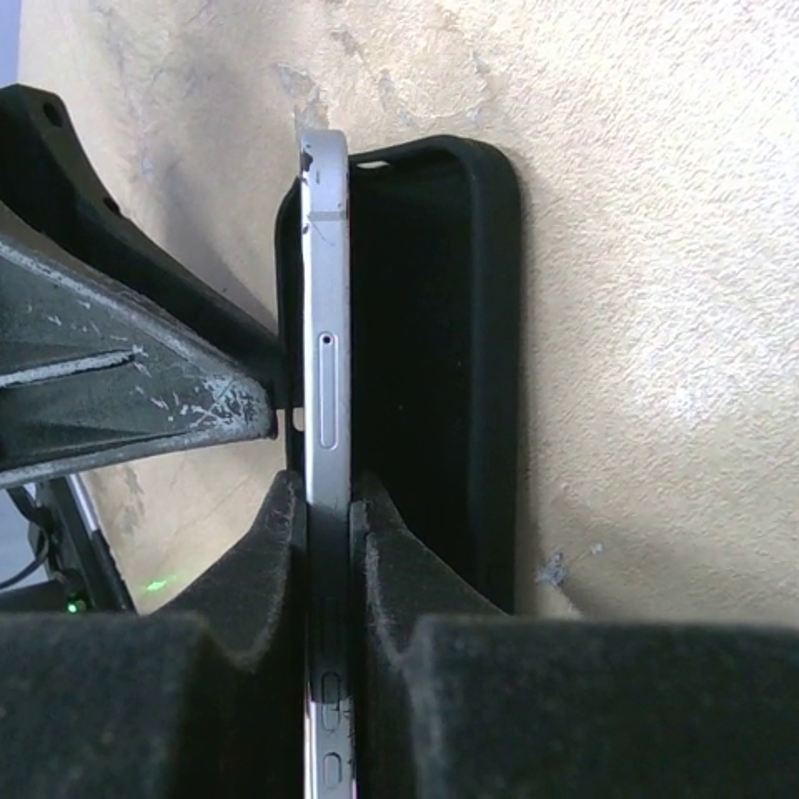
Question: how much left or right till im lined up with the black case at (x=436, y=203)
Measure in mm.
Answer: 21mm to the right

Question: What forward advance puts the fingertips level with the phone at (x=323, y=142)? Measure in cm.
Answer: 2.4cm

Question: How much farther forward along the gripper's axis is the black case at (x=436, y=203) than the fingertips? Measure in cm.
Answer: 4.3cm

